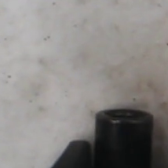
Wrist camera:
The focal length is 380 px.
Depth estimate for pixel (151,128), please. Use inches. 4.6
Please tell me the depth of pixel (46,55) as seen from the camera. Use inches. 5.0
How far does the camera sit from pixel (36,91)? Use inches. 5.1
